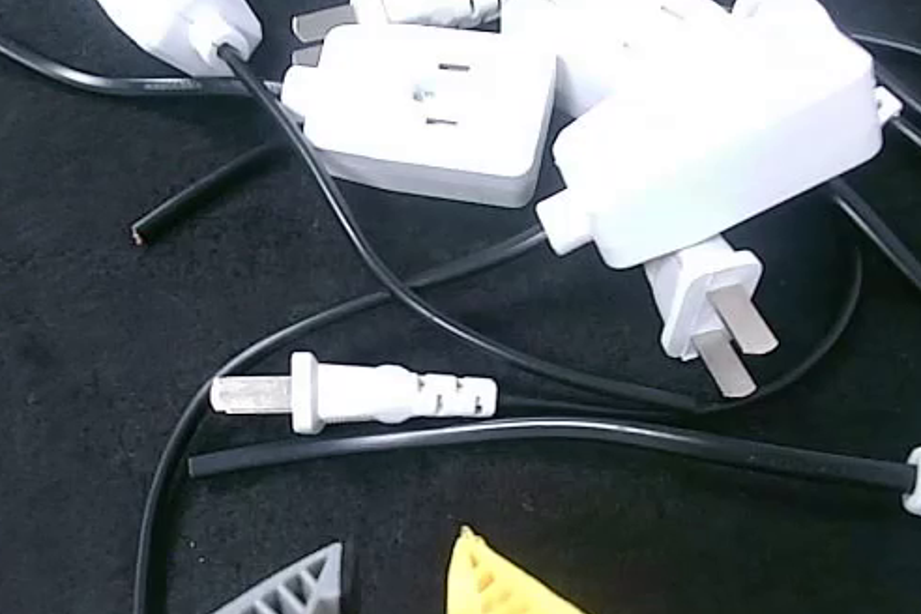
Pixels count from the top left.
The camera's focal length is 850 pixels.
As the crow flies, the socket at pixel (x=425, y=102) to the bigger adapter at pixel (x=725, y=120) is 6.0 centimeters.
